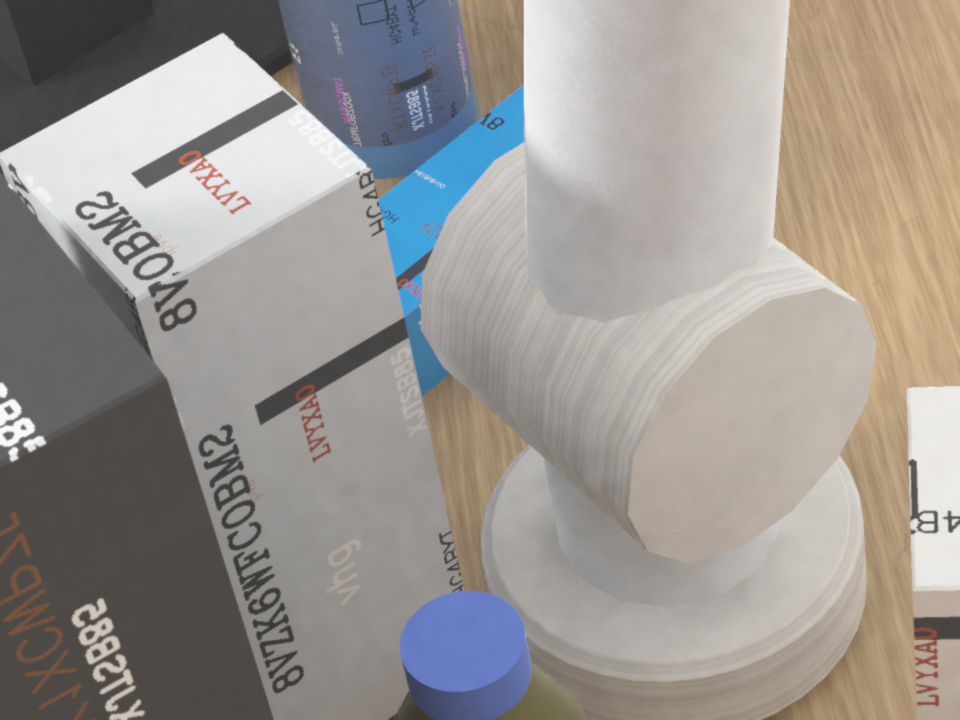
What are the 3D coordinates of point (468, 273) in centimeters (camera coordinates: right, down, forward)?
(-0.3, -2.3, 76.5)

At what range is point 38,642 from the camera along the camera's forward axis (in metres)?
0.54

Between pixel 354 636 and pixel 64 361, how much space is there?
0.967 ft

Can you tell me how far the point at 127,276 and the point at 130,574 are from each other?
0.523ft

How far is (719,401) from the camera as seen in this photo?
28.78 inches

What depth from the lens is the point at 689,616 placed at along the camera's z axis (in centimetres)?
80.5

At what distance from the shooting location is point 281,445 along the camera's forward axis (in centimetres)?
73.9

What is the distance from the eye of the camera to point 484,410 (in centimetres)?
91.8

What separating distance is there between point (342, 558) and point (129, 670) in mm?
226

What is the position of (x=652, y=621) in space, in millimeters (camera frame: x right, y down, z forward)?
(49, 74, 805)

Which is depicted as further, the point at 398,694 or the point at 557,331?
the point at 398,694

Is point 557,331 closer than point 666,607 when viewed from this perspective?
Yes

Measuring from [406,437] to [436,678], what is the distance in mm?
112

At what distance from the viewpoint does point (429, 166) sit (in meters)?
0.94

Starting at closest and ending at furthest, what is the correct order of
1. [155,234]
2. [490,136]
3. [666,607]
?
[155,234] → [666,607] → [490,136]

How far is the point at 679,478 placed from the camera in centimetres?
73.9

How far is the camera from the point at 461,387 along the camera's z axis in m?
0.93

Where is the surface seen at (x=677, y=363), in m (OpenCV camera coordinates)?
(0.050, 0.001, 0.717)

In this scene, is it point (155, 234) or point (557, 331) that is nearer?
point (155, 234)

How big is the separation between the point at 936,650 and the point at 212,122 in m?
0.22

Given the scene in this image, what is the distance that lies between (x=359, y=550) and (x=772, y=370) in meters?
0.13

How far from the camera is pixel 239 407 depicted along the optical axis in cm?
72.1

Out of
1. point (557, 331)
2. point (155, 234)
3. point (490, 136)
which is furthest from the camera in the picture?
point (490, 136)
